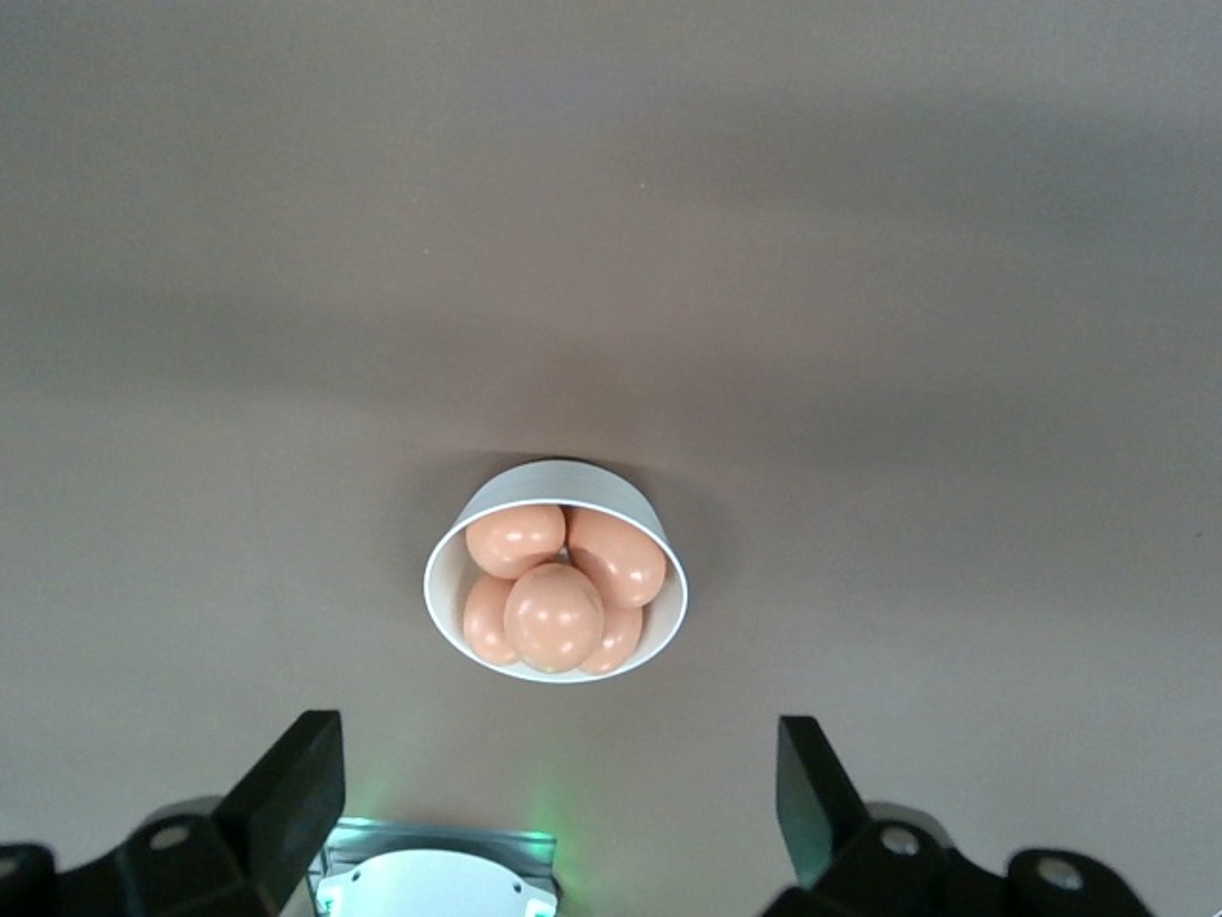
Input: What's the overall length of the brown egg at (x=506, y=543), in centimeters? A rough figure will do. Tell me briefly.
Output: Looks like 4 cm.
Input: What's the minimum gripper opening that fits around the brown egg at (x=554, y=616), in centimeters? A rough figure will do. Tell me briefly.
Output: Maybe 4 cm.
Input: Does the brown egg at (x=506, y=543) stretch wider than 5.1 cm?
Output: nope
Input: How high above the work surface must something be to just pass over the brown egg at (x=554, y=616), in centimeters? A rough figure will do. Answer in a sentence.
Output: Its top is 8 cm up.
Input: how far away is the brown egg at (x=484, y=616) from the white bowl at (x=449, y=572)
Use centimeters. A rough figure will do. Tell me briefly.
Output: Straight line: 3 cm.
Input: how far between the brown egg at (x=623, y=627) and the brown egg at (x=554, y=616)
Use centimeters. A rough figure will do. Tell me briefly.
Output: About 5 cm, straight-line.
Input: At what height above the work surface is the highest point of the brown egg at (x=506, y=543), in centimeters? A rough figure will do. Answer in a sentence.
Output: Its top is 5 cm up.
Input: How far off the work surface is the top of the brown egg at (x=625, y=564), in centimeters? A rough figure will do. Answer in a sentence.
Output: Its top is 5 cm up.
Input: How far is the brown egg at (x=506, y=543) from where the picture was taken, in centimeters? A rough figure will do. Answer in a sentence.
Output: The depth is 31 cm.
